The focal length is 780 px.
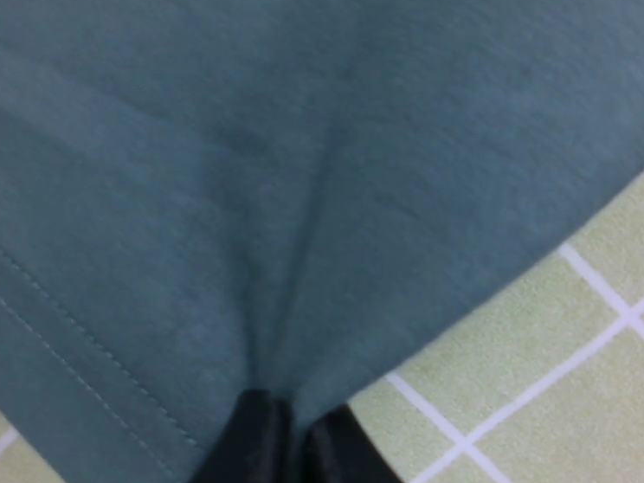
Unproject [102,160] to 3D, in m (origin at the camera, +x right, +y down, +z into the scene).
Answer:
(-0.046, -0.017, 0.163)

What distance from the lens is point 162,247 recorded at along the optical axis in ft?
0.541

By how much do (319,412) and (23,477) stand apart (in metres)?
0.129

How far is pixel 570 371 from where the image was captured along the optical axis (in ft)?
0.609

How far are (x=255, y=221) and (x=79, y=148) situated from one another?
0.040m

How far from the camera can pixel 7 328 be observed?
166 mm

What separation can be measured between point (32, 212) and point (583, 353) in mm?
128

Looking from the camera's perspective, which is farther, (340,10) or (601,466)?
(601,466)

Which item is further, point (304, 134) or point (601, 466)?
point (601, 466)

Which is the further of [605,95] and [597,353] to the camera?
[597,353]

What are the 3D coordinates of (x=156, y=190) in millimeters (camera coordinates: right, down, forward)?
(-35, -11, 164)

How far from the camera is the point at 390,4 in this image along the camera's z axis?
0.515 feet

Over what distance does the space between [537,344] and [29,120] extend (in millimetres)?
123

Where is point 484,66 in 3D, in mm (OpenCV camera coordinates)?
(31, -34, 154)

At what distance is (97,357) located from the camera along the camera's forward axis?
166mm

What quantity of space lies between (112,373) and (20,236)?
1.40 inches

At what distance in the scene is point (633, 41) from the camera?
0.155 m

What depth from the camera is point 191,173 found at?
16.4 centimetres

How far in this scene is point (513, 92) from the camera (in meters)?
0.155

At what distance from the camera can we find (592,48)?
6.09 inches
